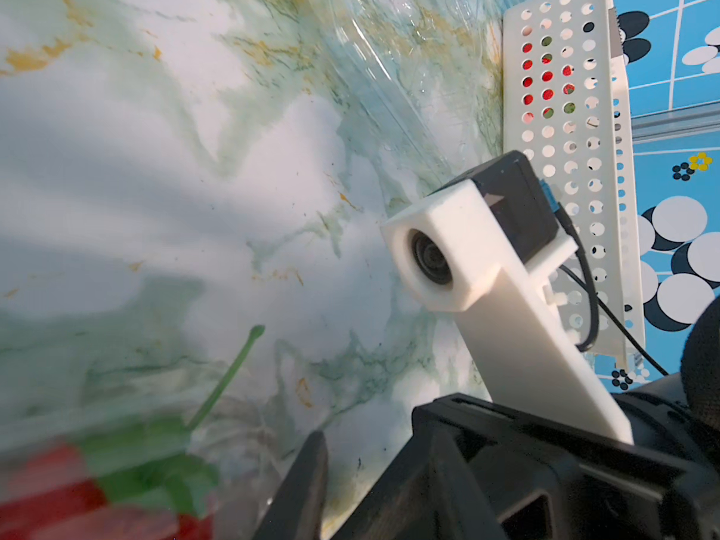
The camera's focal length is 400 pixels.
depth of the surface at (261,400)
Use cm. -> I'd say 13.7 cm.
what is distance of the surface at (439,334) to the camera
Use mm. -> That's 237 mm.
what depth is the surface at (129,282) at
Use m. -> The depth is 0.104 m.
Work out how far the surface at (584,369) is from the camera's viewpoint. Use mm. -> Maybe 112 mm.
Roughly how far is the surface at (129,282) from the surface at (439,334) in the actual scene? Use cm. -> I get 17.2 cm.
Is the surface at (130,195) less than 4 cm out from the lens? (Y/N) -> N.
